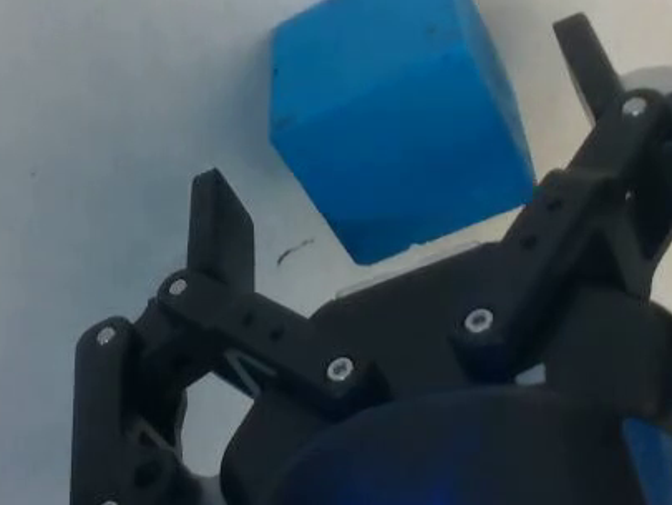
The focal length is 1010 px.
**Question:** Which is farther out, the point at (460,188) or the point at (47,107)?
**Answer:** point at (47,107)

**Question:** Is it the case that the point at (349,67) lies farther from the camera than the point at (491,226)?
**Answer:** no

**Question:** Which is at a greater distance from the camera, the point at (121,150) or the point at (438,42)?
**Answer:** point at (121,150)

